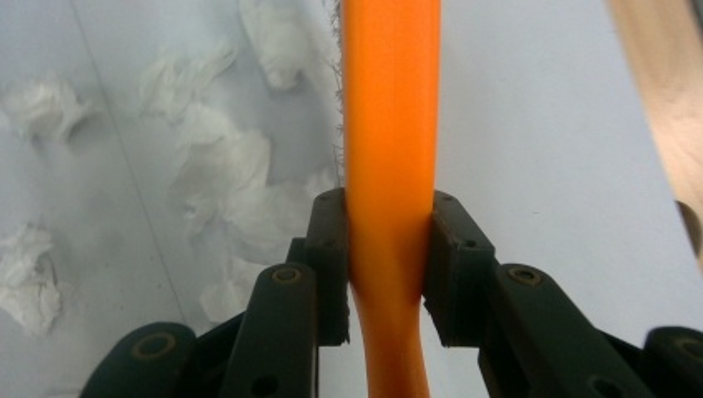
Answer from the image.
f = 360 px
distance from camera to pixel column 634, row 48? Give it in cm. 25.7 cm
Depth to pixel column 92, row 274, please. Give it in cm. 16.6 cm
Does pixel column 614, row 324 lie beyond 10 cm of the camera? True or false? True
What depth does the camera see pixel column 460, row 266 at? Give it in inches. 2.9 in
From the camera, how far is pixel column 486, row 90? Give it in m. 0.210 m
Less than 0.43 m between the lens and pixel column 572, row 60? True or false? True
